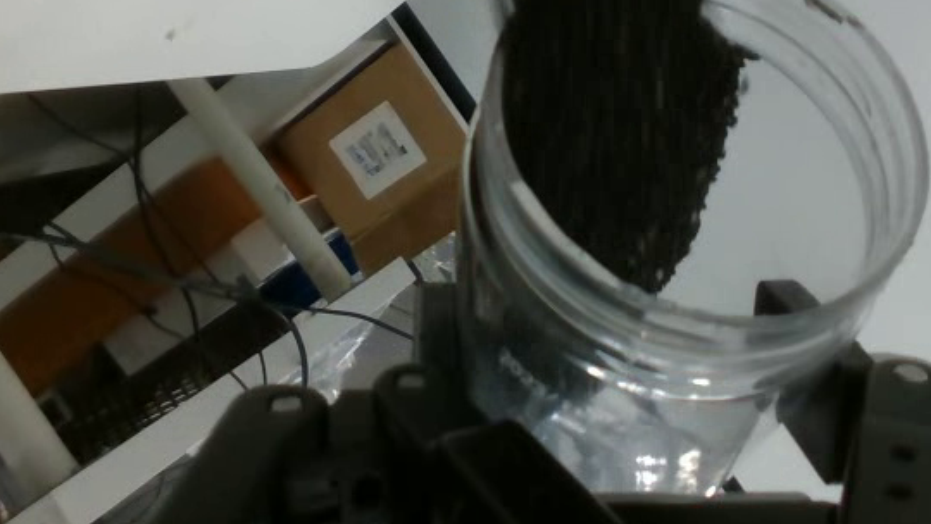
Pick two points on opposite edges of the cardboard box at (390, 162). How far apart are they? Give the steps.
Physical size ≈ 24.2 cm
Opposite edges: (337, 88), (442, 235)
Size in pixels = √((442 − 337)² + (235 − 88)²) = 181 px
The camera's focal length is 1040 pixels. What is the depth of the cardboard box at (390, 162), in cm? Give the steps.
Depth = focal length × physical size / size in pixels = 1040 × 24.2 / 181 = 139.0 cm
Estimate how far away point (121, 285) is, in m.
1.386
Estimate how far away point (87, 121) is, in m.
1.626
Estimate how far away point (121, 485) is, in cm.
75.5
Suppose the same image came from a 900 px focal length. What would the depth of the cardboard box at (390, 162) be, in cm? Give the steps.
Depth = focal length × physical size / size in pixels = 900 × 24.2 / 181 = 120.3 cm
